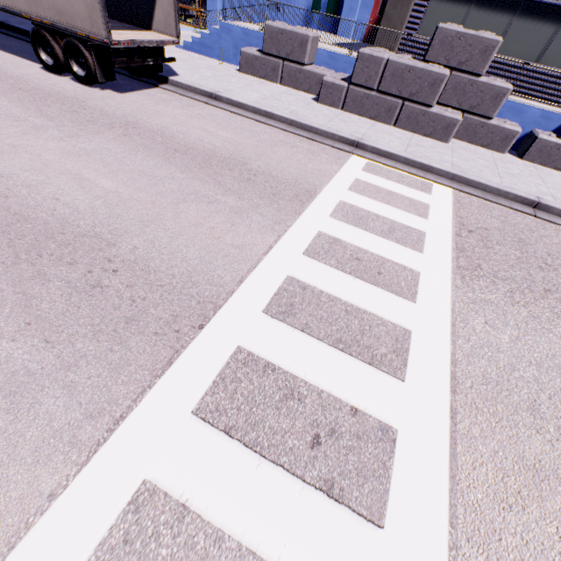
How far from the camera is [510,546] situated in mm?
2330

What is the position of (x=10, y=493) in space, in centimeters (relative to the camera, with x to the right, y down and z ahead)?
(-197, 156, 205)

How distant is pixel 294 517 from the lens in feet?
7.30

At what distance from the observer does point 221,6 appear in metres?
20.3

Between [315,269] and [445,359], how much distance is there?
2.11 meters

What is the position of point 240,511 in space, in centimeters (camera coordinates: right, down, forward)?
(-31, 181, 220)

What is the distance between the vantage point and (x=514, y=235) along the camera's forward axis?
249 inches

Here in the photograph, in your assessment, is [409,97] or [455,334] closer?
[455,334]

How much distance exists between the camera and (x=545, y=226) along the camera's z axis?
273 inches

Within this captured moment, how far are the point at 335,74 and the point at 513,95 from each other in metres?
6.99

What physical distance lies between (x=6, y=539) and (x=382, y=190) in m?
7.62

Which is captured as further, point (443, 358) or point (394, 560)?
point (443, 358)

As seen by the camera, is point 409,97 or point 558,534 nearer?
point 558,534

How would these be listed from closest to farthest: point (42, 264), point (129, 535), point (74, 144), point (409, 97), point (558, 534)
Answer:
point (129, 535)
point (558, 534)
point (42, 264)
point (74, 144)
point (409, 97)

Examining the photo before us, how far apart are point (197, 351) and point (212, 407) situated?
2.09 feet

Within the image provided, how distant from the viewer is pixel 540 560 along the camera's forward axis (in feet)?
7.54

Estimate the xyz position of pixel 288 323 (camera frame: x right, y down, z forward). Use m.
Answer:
(0.11, 0.55, 3.54)

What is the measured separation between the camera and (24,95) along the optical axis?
718cm

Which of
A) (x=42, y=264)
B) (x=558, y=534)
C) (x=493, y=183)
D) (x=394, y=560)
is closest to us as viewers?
(x=394, y=560)

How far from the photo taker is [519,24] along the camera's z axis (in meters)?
9.92

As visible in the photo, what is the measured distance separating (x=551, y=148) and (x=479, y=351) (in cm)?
1012

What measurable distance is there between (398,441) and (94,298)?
12.1 feet

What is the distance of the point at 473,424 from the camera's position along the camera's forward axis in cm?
302
